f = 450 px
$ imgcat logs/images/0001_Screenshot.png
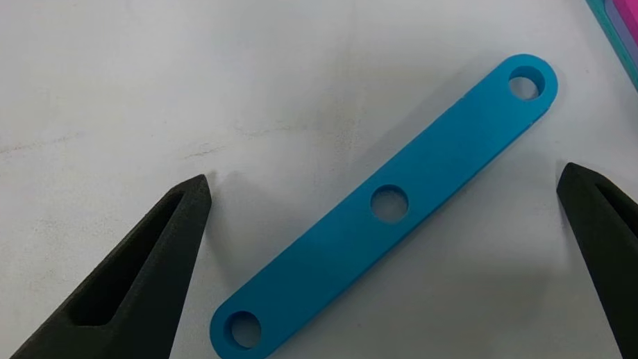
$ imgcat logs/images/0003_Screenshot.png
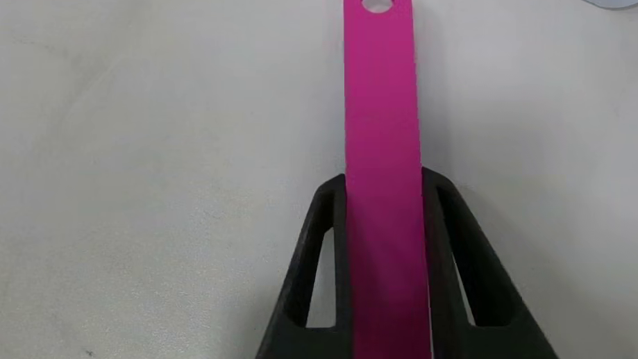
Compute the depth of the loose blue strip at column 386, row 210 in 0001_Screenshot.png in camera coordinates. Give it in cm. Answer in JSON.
{"estimate_cm": 11.5}
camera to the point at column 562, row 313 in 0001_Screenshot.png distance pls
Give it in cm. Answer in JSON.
{"estimate_cm": 10.7}
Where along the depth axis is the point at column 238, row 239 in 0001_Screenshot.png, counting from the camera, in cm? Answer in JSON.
{"estimate_cm": 12.1}
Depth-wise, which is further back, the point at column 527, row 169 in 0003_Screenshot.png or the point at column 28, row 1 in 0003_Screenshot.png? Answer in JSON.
{"estimate": "point at column 28, row 1 in 0003_Screenshot.png"}
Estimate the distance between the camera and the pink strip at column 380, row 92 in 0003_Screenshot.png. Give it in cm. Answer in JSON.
{"estimate_cm": 12.5}
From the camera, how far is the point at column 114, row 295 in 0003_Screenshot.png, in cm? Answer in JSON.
{"estimate_cm": 12.4}
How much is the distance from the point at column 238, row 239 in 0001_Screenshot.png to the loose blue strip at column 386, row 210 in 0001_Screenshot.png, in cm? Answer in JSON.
{"estimate_cm": 4.0}
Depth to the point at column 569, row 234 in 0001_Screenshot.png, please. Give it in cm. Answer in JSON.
{"estimate_cm": 11.1}
